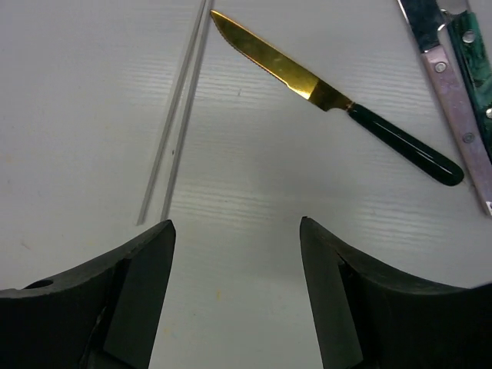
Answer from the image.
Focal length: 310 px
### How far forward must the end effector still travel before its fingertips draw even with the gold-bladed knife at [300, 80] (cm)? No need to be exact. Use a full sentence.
The fingertips would draw even with the gold-bladed knife at [300, 80] after a forward move of 10 centimetres.

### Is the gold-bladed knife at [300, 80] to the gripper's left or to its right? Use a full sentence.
With the gripper as reference, the gold-bladed knife at [300, 80] sits to the right.

